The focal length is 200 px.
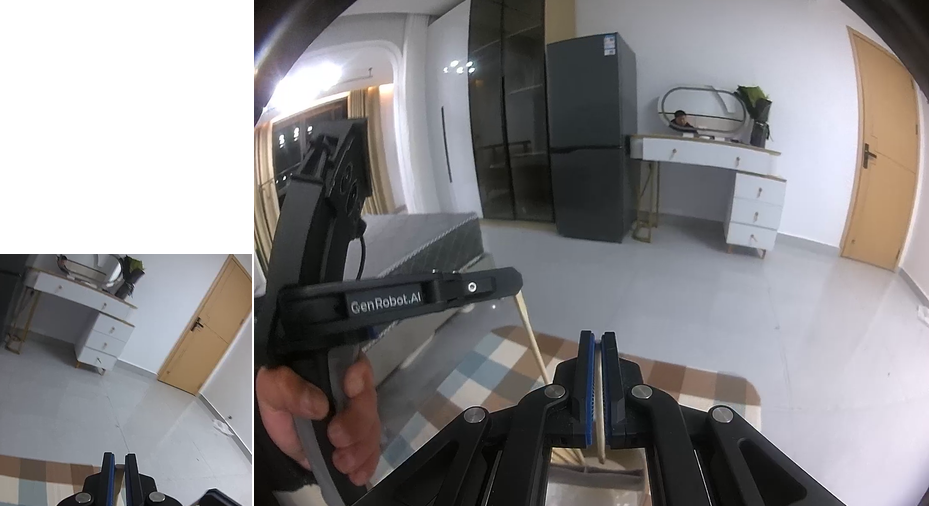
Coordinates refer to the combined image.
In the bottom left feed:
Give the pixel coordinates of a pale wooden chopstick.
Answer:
(115,500)

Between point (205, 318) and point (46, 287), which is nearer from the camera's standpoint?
point (46, 287)

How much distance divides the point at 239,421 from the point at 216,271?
1.990 metres

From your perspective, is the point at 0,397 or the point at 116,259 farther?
the point at 116,259

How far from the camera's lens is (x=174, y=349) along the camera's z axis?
2.453m

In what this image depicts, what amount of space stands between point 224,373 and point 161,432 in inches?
72.06

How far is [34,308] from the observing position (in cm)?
151.4

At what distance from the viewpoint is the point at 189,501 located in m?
0.953

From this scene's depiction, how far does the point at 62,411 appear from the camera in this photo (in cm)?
113.1

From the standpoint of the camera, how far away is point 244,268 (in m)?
2.022

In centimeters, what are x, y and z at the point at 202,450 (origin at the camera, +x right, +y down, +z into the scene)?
(69.1, 60.4, 157.5)

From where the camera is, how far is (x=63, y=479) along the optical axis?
376 mm

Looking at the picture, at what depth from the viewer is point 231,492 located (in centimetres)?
121.7

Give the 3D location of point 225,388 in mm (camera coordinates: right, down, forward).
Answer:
(1481, 73, 2657)

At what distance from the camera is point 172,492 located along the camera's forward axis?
0.956 m

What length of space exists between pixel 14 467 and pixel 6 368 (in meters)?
1.092

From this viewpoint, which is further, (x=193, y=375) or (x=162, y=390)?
(x=193, y=375)

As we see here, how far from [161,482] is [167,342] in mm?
1755
